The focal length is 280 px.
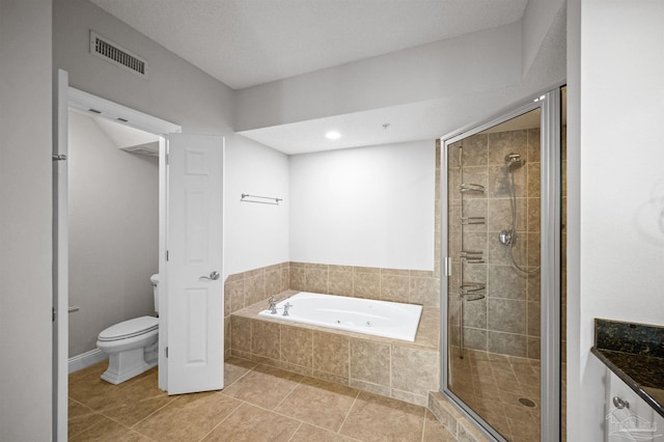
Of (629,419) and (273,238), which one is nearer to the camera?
(629,419)

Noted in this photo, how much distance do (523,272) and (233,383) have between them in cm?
231

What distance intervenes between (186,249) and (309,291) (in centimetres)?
178

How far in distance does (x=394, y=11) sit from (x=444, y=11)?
1.03 ft

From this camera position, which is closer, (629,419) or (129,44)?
(629,419)

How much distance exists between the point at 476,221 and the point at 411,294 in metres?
1.40

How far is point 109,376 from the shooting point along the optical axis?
7.69ft

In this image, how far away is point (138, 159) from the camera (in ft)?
10.4

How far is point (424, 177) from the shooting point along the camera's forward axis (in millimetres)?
3064

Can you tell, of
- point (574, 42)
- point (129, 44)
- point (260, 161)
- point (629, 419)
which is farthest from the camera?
point (260, 161)

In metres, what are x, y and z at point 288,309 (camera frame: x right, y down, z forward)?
(-0.47, 0.97, 3.02)

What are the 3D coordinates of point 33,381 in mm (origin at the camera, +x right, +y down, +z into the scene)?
(-1200, 645, 1109)

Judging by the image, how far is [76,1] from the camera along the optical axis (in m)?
1.60

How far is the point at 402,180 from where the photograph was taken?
3.16 meters

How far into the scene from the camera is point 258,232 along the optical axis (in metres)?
3.18

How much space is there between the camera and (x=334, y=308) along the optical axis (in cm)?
321

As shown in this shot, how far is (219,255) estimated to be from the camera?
2.21 meters

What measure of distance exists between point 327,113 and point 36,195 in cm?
188

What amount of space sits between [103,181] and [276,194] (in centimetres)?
179

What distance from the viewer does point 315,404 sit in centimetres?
205

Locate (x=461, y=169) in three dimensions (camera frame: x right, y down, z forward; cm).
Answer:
(95, -38, 203)

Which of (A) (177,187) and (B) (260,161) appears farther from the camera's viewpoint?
(B) (260,161)

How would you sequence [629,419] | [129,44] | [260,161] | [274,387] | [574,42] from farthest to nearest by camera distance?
[260,161] → [274,387] → [129,44] → [574,42] → [629,419]
